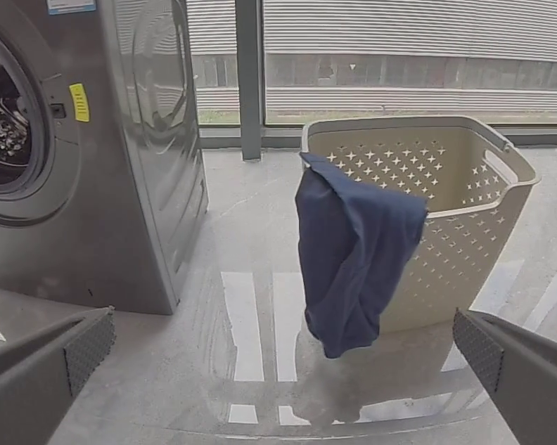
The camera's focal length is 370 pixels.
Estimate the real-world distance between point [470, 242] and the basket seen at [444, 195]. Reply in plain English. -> ~240 millimetres
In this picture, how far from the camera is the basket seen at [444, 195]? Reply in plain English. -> I'd say 780 millimetres.
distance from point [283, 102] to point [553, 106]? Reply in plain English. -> About 1139 millimetres.
